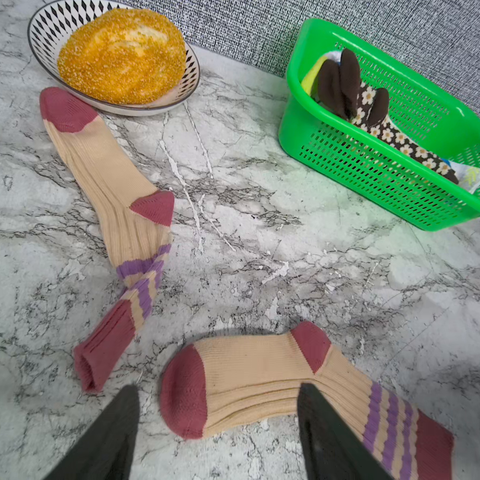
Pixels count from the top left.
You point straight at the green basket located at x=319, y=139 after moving 14.0 cm to the right and 4.4 cm up.
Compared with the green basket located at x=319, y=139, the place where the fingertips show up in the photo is lower.
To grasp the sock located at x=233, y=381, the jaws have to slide right.
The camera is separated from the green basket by 35.9 cm.
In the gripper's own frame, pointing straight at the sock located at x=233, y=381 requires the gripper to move down.
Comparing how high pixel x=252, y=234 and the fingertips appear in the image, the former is higher.
